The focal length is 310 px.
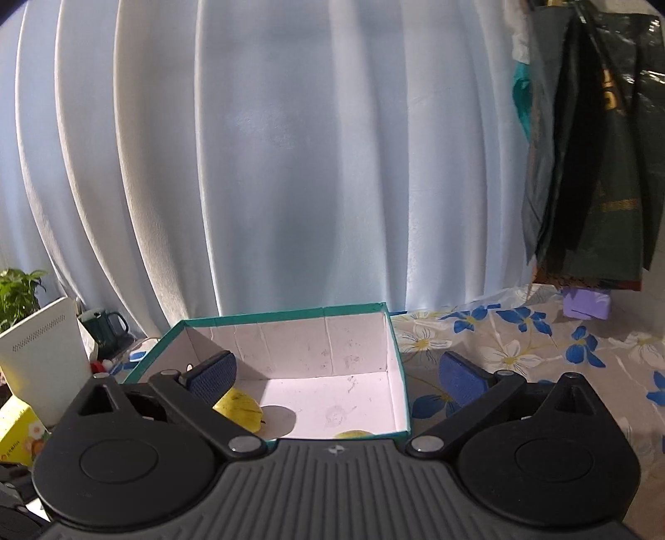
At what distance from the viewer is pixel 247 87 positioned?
399mm

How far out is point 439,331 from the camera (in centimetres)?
48.0

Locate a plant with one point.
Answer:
[18, 295]

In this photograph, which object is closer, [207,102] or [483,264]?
[207,102]

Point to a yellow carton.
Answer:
(16, 433)

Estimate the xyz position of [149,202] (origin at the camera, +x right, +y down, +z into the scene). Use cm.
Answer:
(-31.6, -13.1, 44.7)

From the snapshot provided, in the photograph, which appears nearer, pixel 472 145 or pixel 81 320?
pixel 472 145

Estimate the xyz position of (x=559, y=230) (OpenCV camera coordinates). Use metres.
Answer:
(0.262, -0.058, 0.293)

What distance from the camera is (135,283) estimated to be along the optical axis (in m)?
0.541

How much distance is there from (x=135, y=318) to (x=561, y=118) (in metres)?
0.754

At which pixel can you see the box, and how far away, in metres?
[286,324], 0.393 metres

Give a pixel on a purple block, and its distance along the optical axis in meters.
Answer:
(586, 303), 0.321 meters

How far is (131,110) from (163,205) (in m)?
0.181

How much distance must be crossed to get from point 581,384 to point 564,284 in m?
0.371

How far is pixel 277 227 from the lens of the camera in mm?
493

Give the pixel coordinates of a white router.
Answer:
(39, 353)

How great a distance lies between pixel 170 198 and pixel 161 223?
0.046 metres

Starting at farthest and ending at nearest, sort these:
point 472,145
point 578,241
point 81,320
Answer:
point 81,320 > point 472,145 > point 578,241

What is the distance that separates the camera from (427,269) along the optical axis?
0.528 meters

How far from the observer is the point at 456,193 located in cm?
46.6

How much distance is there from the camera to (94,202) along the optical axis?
1.445ft

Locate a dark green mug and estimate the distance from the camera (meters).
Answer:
(101, 332), 0.515 meters

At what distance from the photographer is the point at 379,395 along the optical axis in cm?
37.0
